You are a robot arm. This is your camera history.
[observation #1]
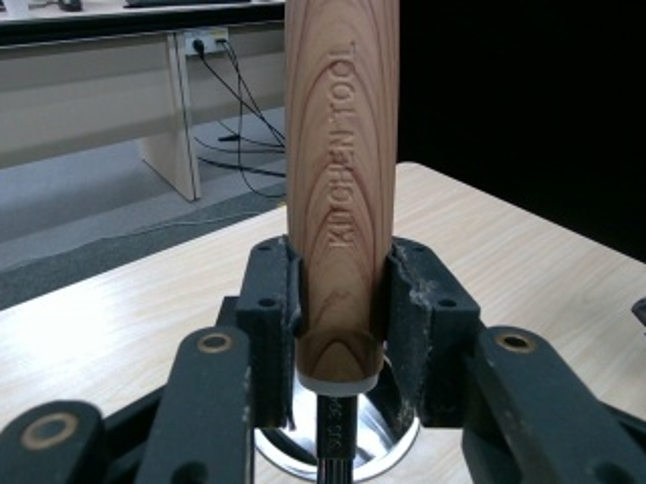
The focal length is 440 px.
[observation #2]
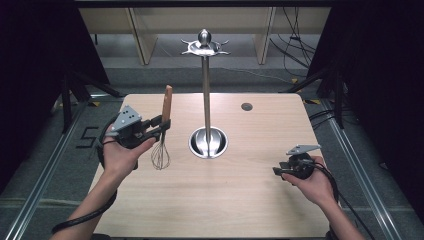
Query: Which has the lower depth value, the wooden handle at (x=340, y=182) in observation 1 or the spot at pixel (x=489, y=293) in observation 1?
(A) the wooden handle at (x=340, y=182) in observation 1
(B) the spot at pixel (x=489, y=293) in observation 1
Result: (A)
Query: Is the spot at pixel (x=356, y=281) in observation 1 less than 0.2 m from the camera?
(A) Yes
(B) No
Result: (A)
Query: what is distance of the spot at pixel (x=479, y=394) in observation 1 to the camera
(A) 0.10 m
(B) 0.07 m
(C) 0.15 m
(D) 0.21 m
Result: (B)
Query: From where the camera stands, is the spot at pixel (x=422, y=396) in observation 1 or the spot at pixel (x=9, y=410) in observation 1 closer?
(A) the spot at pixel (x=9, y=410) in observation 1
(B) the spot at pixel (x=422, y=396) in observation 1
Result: (B)
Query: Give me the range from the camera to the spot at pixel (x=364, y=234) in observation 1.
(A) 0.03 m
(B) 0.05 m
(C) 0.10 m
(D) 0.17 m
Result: (C)
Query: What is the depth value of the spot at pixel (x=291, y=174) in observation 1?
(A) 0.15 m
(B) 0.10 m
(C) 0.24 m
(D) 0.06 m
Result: (B)
